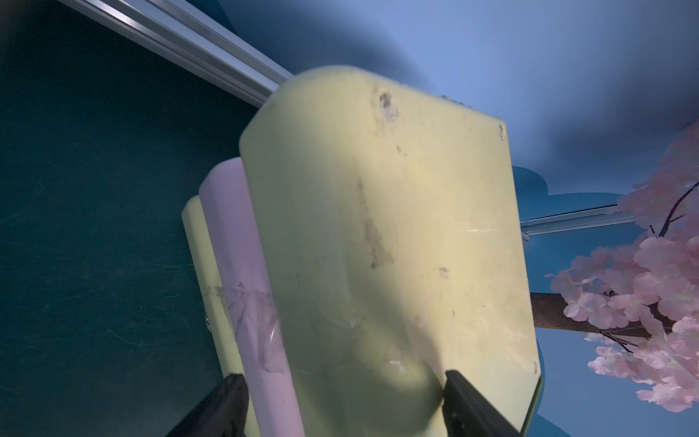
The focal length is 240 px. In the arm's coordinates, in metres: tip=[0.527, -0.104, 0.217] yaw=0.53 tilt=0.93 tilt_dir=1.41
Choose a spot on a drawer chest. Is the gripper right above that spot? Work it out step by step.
Drawer chest: at (378, 227)
Going straight down, the gripper lands at: (344, 362)
Gap right in the picture ≈ -0.005 m (measured in the arm's xy plane; from this camera angle, the point appears right of the landing spot)
Gap up in the picture ≈ 0.046 m
Picture right, in the arm's axes = (cos(yaw), sin(yaw)) = (cos(0.53), sin(0.53)) = (0.863, 0.506)
Picture up, in the arm's axes = (-sin(yaw), cos(yaw)) = (-0.506, 0.863)
Move = gap right × picture right + gap up × picture up = -0.005 × (0.863, 0.506) + 0.046 × (-0.506, 0.863) = (-0.028, 0.037) m
Target = tip + move = (0.527, -0.104) + (-0.028, 0.037) = (0.499, -0.067) m
Length of the move = √((-0.028)² + 0.037²) = 0.046 m
Lined up (within 0.02 m)? 0.046 ≥ 0.02, so no
